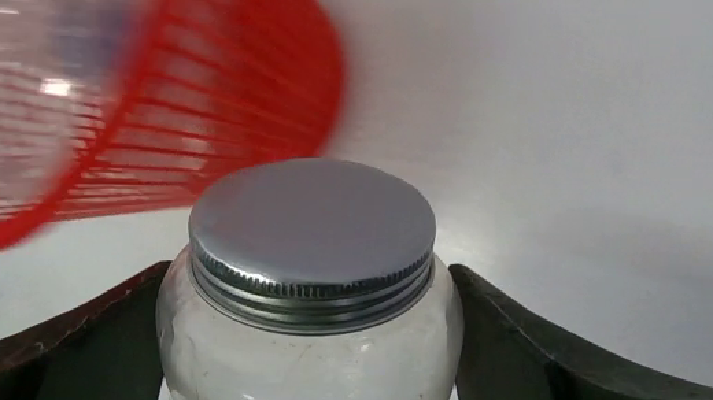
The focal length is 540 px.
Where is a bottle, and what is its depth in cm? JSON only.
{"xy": [311, 317], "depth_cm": 10.5}
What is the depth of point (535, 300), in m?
0.339
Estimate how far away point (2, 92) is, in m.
0.344
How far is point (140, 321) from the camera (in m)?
0.119
